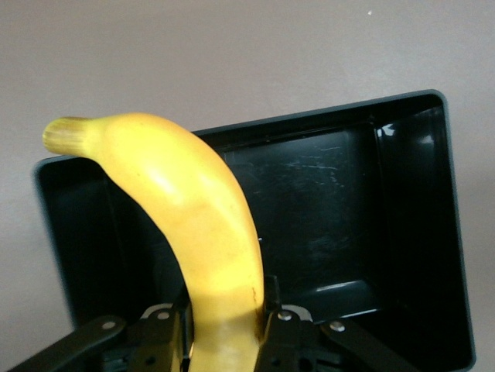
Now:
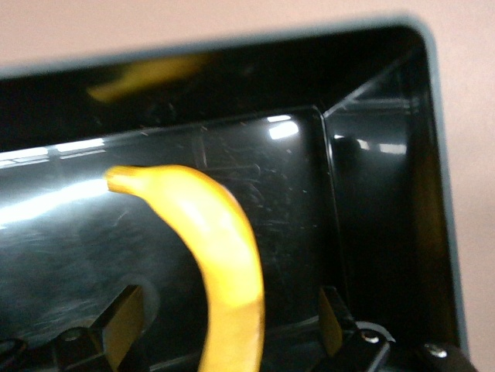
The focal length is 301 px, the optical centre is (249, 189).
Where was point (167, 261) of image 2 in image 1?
[281, 218]
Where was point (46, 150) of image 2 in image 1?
hidden
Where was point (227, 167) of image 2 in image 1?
[316, 160]
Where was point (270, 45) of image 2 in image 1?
[370, 105]
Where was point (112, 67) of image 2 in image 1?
[300, 117]
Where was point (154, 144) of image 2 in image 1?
[273, 147]
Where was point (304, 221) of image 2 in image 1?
[363, 192]
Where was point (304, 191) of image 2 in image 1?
[363, 174]
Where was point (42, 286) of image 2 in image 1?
hidden
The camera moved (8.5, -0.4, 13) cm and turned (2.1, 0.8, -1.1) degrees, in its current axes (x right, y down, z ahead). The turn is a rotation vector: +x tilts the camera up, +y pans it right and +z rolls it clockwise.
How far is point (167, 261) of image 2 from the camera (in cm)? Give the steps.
Match in image 1: (281, 218)
Lens distortion: small
Corrected for the turn = (281, 218) rotated by (-2.1, -0.8, 1.1) degrees = (276, 230)
Shift in x = 276 - 167 = 109 px
Pixels from centre = 276 - 249 = 27 px
Depth = (focal length × move right - pixels from centre × move ahead) / shift = (301 × 8.5 - 27 × 13) / 109 = (2558.5 - 351) / 109 = 2207.5 / 109 = 20.3 cm
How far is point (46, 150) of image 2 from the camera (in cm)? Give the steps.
Match in image 1: hidden, so can't triangulate
Estimated depth ≈ 19.1 cm
